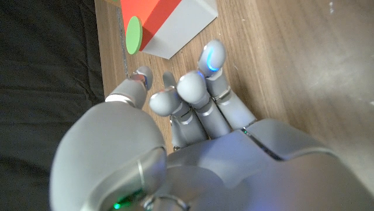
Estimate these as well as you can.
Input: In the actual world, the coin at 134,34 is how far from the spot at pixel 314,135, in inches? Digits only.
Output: 9.0
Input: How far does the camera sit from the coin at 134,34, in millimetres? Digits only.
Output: 180
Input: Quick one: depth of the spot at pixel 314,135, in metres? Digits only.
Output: 0.116
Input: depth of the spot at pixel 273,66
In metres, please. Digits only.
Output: 0.135
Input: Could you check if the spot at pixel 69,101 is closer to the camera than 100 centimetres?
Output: Yes.
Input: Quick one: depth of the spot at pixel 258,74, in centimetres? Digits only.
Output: 14.6
